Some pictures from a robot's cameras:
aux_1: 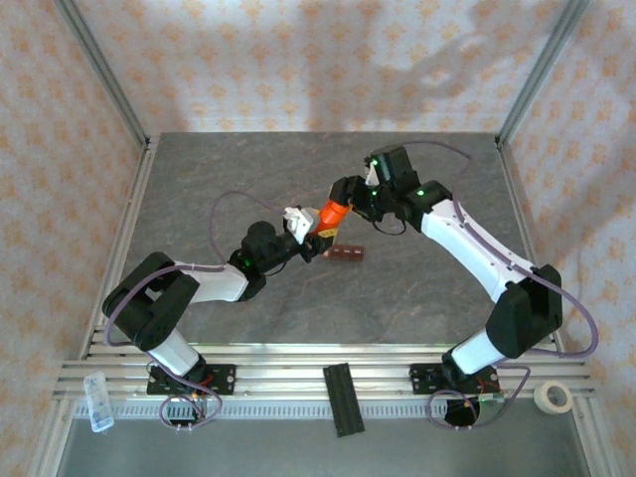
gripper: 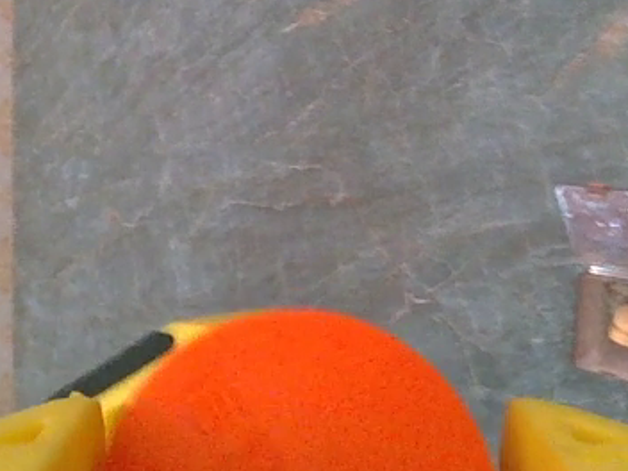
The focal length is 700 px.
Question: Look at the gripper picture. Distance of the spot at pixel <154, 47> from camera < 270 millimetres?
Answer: no

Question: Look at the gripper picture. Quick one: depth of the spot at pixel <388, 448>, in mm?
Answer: Roughly 85 millimetres from the viewpoint.

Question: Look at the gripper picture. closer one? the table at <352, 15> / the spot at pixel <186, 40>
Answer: the table at <352, 15>

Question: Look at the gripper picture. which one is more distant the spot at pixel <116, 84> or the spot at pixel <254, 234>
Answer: That's the spot at pixel <116, 84>.

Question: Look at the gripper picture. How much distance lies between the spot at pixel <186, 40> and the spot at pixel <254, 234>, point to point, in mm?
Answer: 142 millimetres or so.

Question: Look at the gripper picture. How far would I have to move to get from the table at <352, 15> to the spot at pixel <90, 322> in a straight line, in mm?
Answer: Just about 334 millimetres.

